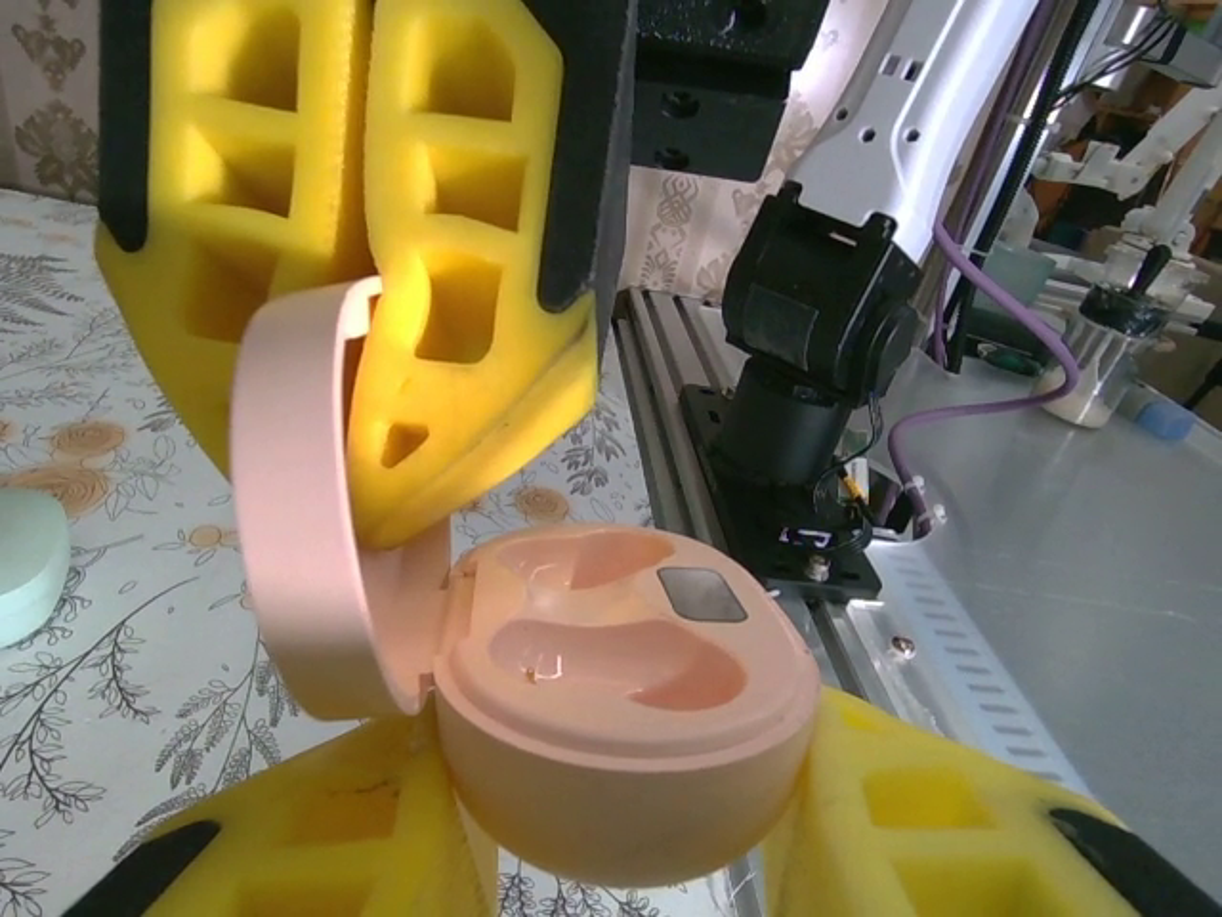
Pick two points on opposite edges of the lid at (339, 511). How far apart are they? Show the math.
Actual size ≈ 3.9 cm
Opposite edges: (301, 295), (375, 714)
Size in pixels = √((375 − 301)² + (714 − 295)²) = 425 px
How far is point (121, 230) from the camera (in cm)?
7.7
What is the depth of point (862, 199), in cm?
32.1
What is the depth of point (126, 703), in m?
0.224
